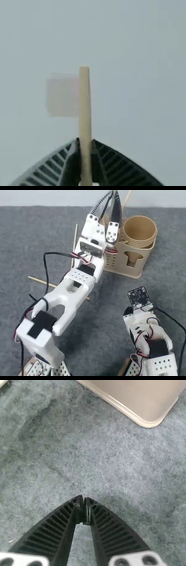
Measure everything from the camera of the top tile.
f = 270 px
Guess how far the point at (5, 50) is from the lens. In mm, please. 356 millimetres
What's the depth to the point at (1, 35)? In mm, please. 361 millimetres
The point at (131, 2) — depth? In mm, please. 407 millimetres
